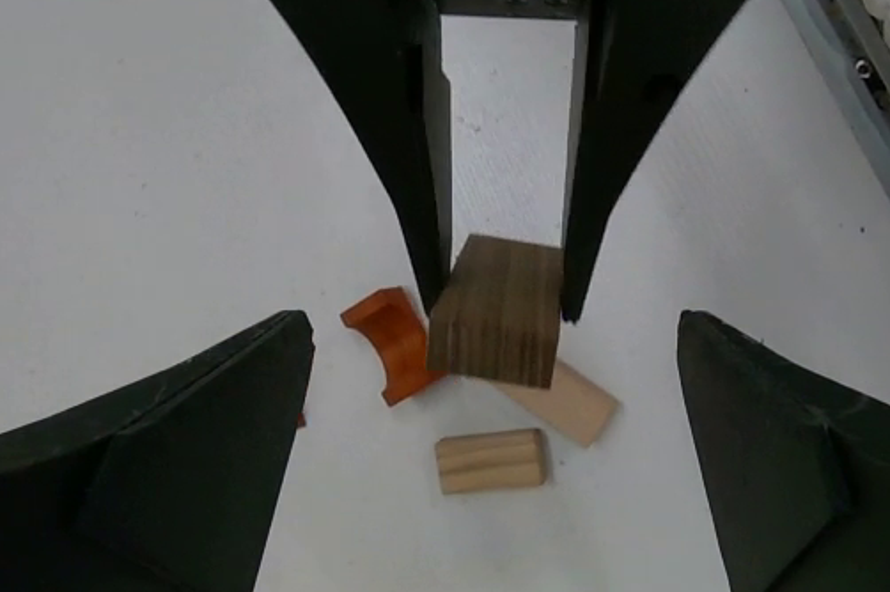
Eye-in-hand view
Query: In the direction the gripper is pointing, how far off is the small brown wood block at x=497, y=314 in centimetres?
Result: 1.1 centimeters
